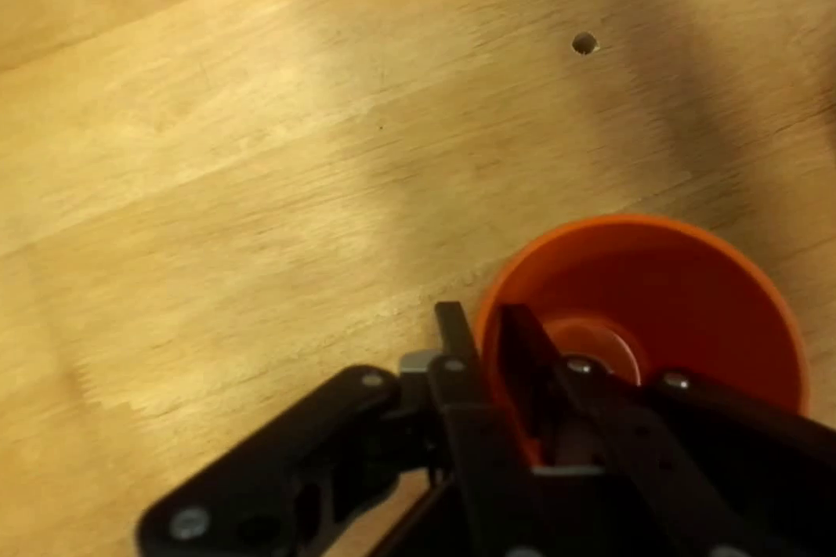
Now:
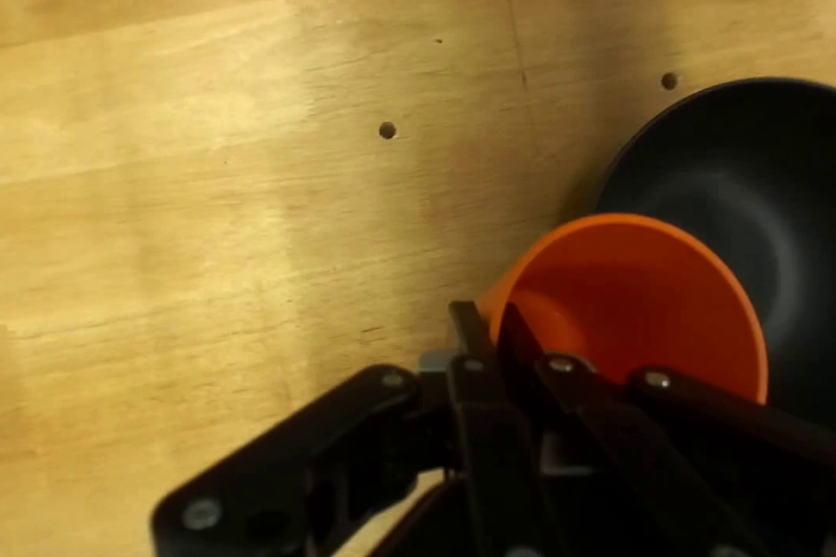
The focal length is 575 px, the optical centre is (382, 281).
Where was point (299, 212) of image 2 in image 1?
[493, 171]
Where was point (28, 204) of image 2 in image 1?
[133, 235]
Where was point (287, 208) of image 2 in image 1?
[476, 169]
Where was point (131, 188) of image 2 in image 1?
[263, 186]
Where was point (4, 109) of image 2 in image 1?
[82, 120]
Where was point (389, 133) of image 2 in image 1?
[588, 46]
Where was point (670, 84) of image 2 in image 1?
out of view
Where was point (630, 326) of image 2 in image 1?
moved
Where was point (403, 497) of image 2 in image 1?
on the gripper
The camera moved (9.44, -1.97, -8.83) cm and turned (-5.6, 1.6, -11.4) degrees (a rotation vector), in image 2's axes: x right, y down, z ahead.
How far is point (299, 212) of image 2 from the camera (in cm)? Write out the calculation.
Same point in image 1: (493, 171)
Lens distortion: small
Corrected for the turn = (493, 171) rotated by (5.6, -1.6, 11.4) degrees = (504, 136)
Parallax in x = 504 - 299 = 205 px
Pixels from centre = 504 - 382 = 122 px
Depth = (focal length × move right - pixels from centre × move ahead) / parallax = (575 × 9.44 - 122 × (-8.83)) / 205 = (5428 - (-1077.26)) / 205 = 6505.26 / 205 = 31.7 cm
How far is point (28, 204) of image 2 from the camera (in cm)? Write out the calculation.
Same point in image 1: (133, 235)
Lens distortion: small
Corrected for the turn = (133, 235) rotated by (5.6, -1.6, 11.4) degrees = (129, 126)
Parallax in x = 129 - 28 = 101 px
Pixels from centre = 129 - 382 = -253 px
Depth = (focal length × move right - pixels from centre × move ahead) / parallax = (575 × 9.44 - (-253) × (-8.83)) / 101 = (5428 - 2233.99) / 101 = 3194.01 / 101 = 31.6 cm
